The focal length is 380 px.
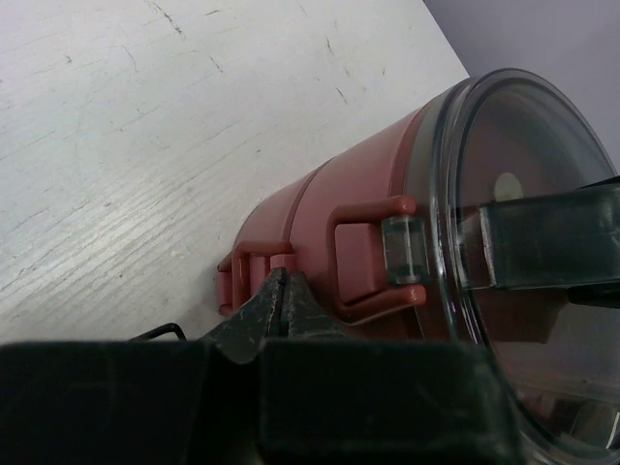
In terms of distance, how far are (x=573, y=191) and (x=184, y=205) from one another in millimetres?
183

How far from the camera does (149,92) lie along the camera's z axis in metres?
0.220

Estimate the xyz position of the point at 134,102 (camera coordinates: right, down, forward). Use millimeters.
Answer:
(-95, -76, 214)

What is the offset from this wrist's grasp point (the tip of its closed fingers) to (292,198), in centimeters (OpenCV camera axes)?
(0.0, -3.4, 2.3)

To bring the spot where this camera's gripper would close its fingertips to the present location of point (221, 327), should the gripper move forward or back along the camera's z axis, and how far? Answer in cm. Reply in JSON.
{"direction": "back", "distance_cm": 6.0}

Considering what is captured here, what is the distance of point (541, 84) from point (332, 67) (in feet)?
0.624

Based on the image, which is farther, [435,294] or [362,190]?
[362,190]

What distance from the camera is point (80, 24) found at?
0.206 m

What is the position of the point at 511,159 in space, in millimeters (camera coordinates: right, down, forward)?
(78, -28, 140)

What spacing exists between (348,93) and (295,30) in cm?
6.2

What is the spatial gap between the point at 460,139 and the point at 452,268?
0.040m

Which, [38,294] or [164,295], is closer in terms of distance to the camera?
[38,294]

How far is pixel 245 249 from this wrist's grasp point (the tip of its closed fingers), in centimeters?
3.0

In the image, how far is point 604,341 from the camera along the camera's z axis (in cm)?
14.2

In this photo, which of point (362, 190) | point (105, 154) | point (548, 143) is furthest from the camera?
point (105, 154)

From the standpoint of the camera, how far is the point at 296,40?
0.950 feet

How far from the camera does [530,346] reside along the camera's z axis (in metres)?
0.118

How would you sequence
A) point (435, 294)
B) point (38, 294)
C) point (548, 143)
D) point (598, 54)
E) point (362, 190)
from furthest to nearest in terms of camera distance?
point (598, 54), point (38, 294), point (548, 143), point (362, 190), point (435, 294)

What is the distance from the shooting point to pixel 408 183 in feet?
0.363

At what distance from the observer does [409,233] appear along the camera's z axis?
102 mm

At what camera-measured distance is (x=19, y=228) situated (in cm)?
17.4

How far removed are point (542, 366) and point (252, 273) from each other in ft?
0.373

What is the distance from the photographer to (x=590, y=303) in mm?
115

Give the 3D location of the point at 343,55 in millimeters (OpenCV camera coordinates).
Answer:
(34, -150, 314)

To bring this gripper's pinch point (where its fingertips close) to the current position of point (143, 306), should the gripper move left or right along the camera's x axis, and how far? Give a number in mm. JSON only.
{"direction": "left", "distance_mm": 77}

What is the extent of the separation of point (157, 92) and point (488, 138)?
0.183 metres

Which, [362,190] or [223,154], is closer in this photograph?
[362,190]
